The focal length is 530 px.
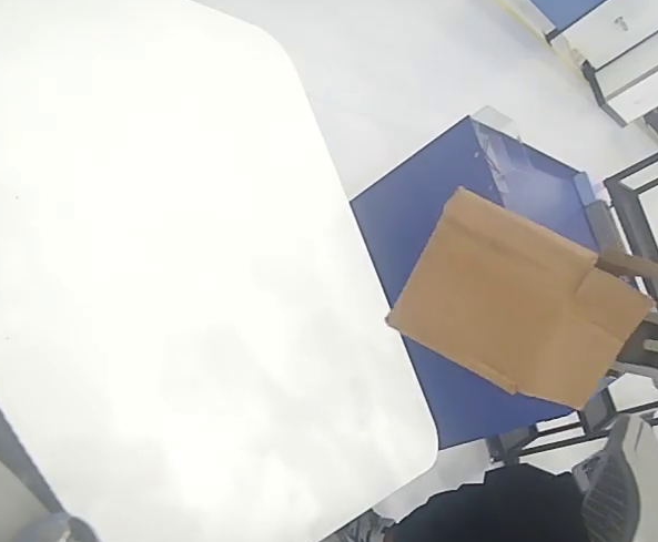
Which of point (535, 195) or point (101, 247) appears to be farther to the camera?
point (535, 195)

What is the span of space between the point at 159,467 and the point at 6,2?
405mm

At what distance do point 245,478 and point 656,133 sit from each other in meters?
7.208

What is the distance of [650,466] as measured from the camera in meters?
0.097

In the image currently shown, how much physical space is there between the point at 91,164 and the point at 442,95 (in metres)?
2.826

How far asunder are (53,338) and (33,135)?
170 mm

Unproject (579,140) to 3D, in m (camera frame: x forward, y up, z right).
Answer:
(4.809, 1.128, 2.174)

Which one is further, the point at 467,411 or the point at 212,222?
the point at 467,411

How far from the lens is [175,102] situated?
22.99 inches

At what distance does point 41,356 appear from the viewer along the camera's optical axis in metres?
0.368

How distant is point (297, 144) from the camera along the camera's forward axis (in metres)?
0.702

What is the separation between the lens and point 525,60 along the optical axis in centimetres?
454.6

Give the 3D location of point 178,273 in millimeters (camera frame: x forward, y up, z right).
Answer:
(484, -3, -132)

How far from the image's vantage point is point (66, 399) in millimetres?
363

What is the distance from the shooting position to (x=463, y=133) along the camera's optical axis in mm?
737

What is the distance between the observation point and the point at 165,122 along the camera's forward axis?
562mm

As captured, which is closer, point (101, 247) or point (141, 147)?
point (101, 247)

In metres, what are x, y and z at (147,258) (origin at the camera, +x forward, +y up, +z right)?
(0.469, 0.009, -0.154)

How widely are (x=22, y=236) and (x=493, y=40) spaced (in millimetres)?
4275

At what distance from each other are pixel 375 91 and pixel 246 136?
2.021 m

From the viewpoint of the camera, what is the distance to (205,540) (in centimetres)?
37.7

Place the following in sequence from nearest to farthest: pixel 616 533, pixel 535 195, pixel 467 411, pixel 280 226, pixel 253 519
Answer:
pixel 616 533
pixel 253 519
pixel 280 226
pixel 467 411
pixel 535 195

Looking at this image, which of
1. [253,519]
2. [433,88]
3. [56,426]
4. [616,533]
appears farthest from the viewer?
[433,88]
